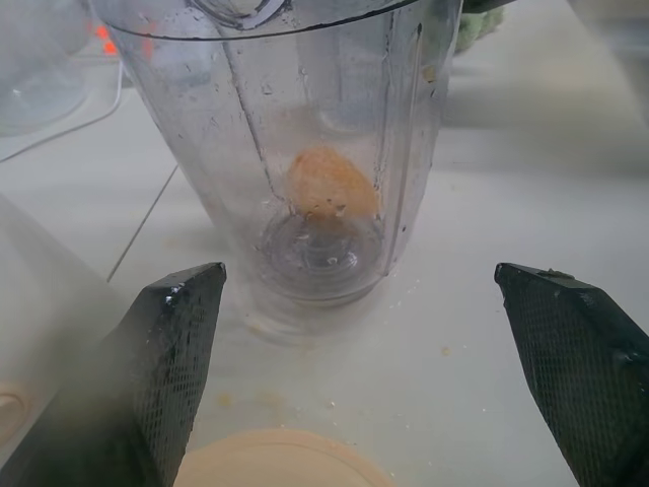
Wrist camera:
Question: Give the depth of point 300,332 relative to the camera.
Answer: ~21.8 cm

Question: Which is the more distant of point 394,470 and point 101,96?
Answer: Point 101,96

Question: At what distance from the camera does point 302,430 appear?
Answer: ~18.3 cm

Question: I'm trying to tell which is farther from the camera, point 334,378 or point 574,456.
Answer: Point 334,378

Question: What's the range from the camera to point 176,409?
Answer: ~6.9 cm

